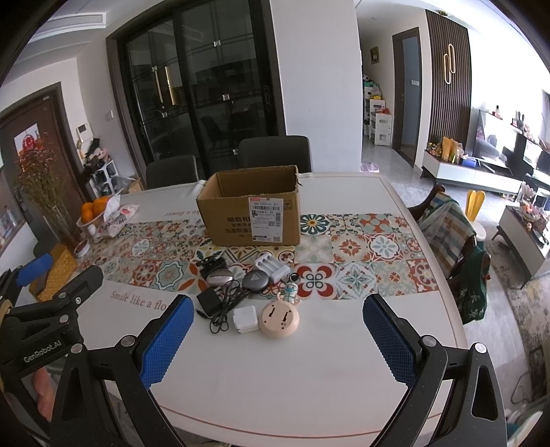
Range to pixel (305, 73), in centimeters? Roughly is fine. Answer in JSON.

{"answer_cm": 118}

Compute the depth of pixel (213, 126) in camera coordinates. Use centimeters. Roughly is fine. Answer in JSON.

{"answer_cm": 161}

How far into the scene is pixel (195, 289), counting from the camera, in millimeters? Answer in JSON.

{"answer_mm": 458}

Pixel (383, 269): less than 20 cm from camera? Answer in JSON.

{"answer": false}

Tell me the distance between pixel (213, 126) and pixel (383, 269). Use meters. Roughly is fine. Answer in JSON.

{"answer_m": 1.76}

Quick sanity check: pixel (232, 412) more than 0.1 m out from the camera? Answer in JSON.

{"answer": true}

